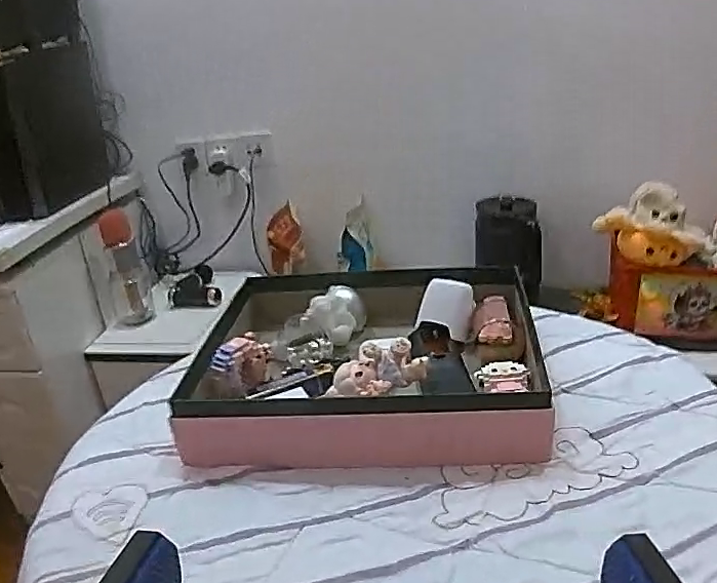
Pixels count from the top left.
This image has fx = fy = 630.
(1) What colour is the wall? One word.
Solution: White
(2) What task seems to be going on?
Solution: The gripper seems to be about to pick up or sort the small items in the open box on the table.
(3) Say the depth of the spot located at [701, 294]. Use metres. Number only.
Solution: 1.120
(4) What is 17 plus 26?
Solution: 17 plus 26 is 43.
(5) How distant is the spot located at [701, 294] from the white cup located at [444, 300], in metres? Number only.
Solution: 0.794
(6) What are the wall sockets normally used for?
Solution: They are used to supply electricity to plugged-in devices.
